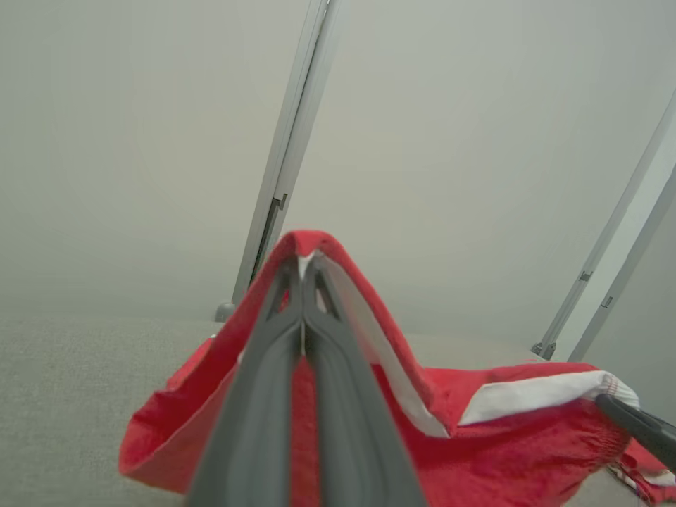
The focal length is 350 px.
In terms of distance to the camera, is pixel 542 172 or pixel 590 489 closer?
pixel 590 489

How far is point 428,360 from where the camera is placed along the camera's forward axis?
531mm

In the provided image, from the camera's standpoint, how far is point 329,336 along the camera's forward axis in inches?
3.00

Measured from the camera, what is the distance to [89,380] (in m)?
0.289

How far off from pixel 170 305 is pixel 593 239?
1.197 m

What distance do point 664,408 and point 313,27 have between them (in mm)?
1205

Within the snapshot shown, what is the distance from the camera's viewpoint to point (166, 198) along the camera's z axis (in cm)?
60.6

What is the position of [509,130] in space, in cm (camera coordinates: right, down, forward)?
(40.4, -29.2, 83.4)

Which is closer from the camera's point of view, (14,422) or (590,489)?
(14,422)

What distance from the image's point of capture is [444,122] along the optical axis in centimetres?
76.7

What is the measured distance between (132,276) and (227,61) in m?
0.432

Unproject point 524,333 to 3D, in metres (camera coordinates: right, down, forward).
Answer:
(0.591, 0.253, 1.142)

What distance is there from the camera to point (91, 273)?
59.9 cm

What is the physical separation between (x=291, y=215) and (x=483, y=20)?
1.853 ft

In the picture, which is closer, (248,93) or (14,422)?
(14,422)

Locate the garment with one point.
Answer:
[495, 451]

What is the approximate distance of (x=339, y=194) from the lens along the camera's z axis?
742mm

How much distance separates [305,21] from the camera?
58.9cm
